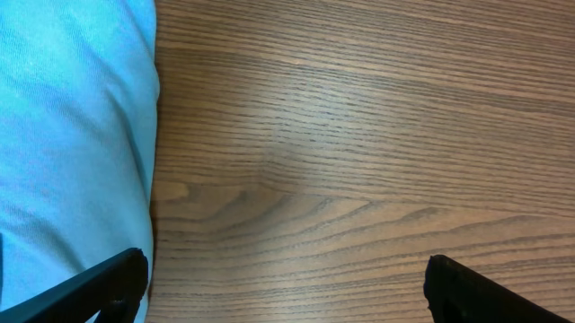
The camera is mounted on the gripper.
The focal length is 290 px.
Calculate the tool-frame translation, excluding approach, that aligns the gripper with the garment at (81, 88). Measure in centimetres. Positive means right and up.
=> [-12.0, 3.7]
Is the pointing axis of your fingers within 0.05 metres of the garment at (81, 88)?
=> No
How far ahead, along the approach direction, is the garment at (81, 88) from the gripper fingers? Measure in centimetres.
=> 9.9
